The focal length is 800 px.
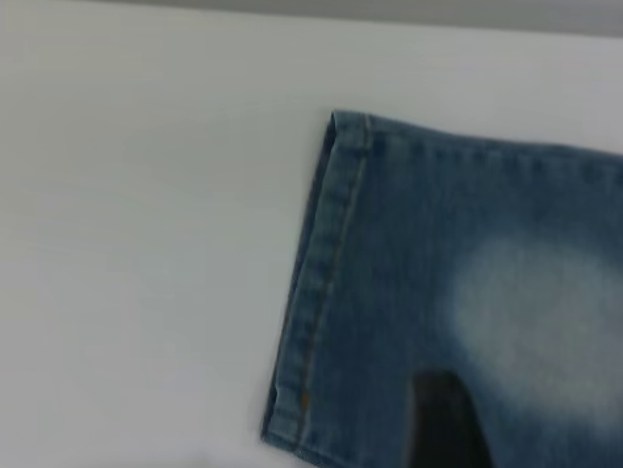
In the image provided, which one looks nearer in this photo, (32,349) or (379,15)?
(32,349)

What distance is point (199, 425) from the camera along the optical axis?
38.9 centimetres

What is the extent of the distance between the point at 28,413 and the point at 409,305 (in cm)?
19.6

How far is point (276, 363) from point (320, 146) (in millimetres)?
129

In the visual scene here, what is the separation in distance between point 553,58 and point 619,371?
19.7 cm

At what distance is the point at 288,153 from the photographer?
1.488 feet

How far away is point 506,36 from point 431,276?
0.573ft

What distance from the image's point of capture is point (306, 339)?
0.41 metres

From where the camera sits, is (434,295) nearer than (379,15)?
Yes

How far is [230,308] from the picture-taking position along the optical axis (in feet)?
1.36

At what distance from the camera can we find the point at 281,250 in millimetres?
430

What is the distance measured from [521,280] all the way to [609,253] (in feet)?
0.18

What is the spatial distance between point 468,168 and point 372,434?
160 mm

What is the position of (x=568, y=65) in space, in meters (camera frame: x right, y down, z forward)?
(0.158, -0.104, 0.503)

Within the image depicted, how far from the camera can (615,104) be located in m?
0.50

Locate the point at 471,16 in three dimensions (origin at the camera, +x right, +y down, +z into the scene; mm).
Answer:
(104, -142, 535)

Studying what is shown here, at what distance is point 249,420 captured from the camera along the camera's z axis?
1.290ft

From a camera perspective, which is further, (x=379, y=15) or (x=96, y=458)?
(x=379, y=15)

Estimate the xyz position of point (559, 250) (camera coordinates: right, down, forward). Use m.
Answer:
(0.136, 0.009, 0.446)

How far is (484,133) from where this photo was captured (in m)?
0.48

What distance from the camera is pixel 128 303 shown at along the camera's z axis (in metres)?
0.41
